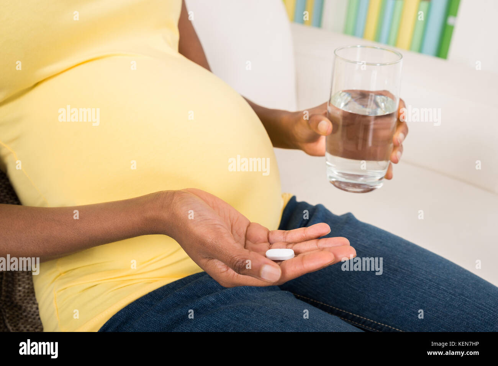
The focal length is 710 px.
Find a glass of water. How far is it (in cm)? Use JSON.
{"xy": [362, 116], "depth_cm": 66.4}
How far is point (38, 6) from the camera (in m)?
0.618
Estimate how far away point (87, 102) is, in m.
0.633
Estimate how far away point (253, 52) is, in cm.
98.9
